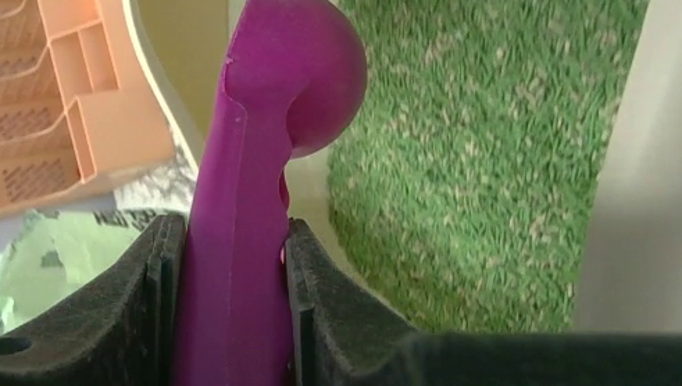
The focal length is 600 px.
Q: Estimate how far from the lens pixel x=145, y=25 is.
A: ~26.5 cm.
Q: How far off is pixel x=521, y=313 from whoever took this picture?
A: ~29.8 cm.
Q: i need the depth for pixel x=163, y=285
A: ~10.0 cm.
Q: closer to camera: pixel x=570, y=90 or pixel x=140, y=365?
A: Pixel x=140, y=365.
Q: From this vantage point, how far off is pixel x=63, y=13?
A: ~63.2 cm.
Q: What depth does the camera see pixel x=107, y=285 at?
A: ~9.5 cm.
Q: Estimate the real-world distance between pixel x=521, y=313 and pixel x=145, y=25.
A: ~22.0 cm.
